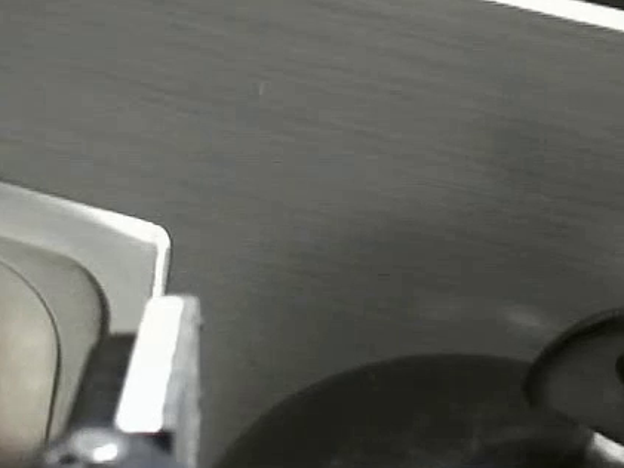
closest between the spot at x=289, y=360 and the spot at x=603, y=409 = The spot at x=603, y=409.
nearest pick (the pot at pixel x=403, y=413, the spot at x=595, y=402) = The spot at x=595, y=402.
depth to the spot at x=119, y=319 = 43.4 cm.
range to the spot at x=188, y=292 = 45.2 cm.
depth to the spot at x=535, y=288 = 43.6 cm.
